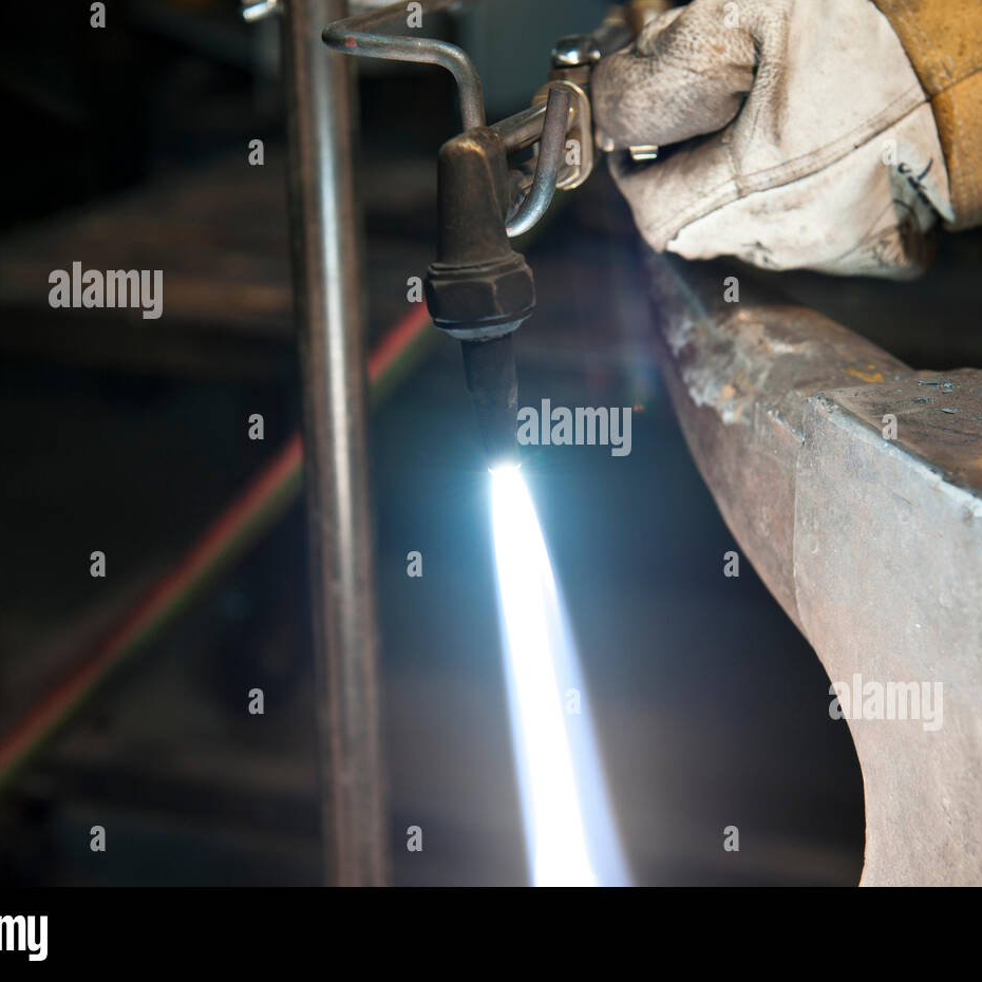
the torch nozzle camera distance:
51 cm
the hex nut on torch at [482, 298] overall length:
3 cm
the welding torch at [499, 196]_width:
7 cm
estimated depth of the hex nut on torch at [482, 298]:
47 cm
